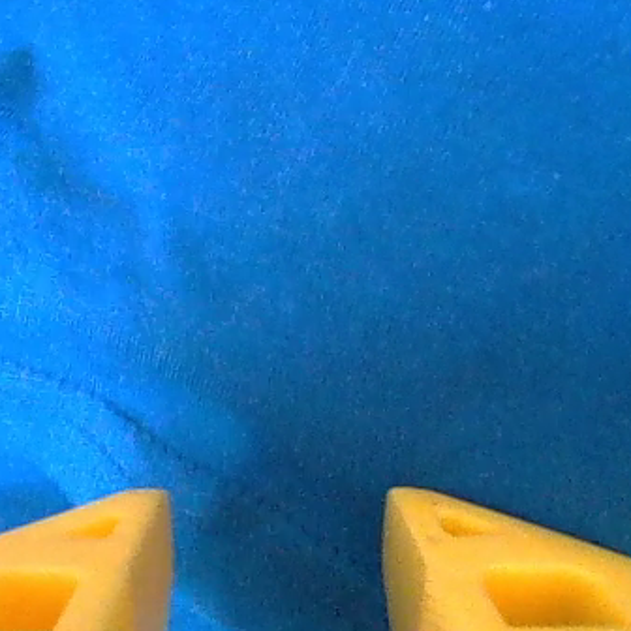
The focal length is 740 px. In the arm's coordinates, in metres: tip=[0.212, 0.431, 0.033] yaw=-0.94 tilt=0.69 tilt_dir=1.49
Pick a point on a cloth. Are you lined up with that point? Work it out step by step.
Cloth: pixel (275, 164)
Spot straight below the gripper: (303, 507)
Gap right in the image ≈ -0.005 m
Gap up in the image ≈ 0.046 m
Image right, in the arm's axes = (cos(yaw), sin(yaw)) = (cos(-0.94), sin(-0.94)) = (0.590, -0.808)
Image up, in the arm's axes = (-sin(yaw), cos(yaw)) = (0.808, 0.590)
Move = gap right × image right + gap up × image up = -0.005 × (0.590, -0.808) + 0.046 × (0.808, 0.590) = (0.034, 0.031) m
Goal = tip + move = (0.212, 0.431) + (0.034, 0.031) = (0.246, 0.462) m
Distance to move = √(0.034² + 0.031²) = 0.046 m
Lined up (within 0.02 m)? 0.046 ≥ 0.02, so no
